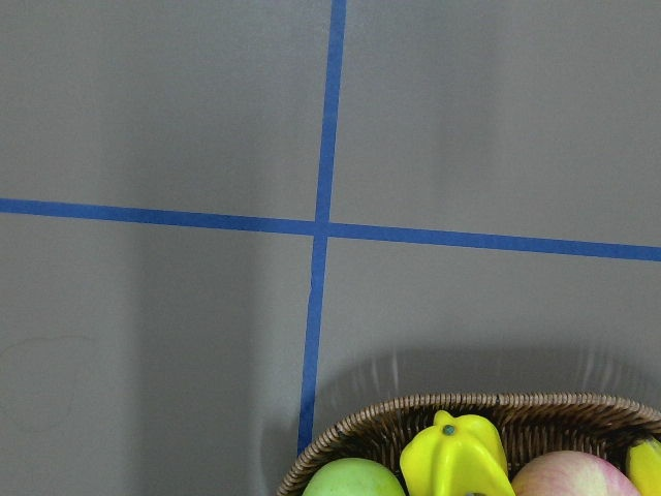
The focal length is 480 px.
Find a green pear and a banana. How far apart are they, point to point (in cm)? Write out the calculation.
Green pear: pixel (345, 475), depth ≈ 29.0 cm
Banana: pixel (643, 455), depth ≈ 29.7 cm
Offset in the image plane ≈ 18.7 cm
Depth offset = 29.7 - 29.0 = 0.7 cm
Total distance = √(offset in the image plane² + depth offset²) = √(18.7² + 0.7²) = 18.7 cm
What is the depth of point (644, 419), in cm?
29.9
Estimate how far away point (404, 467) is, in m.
0.292
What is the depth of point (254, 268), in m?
0.336
